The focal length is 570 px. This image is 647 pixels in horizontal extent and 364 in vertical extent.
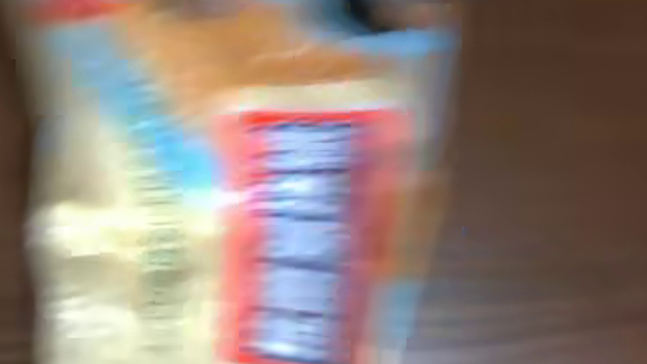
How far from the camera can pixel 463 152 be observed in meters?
0.23

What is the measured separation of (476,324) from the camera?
24.8 cm

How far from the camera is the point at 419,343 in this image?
0.24 meters

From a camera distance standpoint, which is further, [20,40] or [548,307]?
[548,307]

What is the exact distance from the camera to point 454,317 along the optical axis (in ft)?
0.79

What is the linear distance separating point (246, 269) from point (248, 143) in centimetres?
3.6

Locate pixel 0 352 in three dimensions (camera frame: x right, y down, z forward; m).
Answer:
(-0.102, 0.054, 0.164)

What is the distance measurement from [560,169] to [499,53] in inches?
2.33

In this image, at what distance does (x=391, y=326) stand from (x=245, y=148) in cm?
10.8

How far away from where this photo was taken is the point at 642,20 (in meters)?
0.27

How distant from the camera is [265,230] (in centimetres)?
16.2

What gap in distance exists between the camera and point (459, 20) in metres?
0.23

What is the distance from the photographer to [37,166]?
6.42 inches

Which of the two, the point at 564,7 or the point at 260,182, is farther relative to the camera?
the point at 564,7

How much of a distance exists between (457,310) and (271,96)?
0.440ft

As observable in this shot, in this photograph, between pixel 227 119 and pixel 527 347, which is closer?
pixel 227 119

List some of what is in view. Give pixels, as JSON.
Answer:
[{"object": "bag", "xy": [203, 190]}]

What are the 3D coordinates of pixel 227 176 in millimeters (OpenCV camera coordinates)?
(-27, -1, 159)
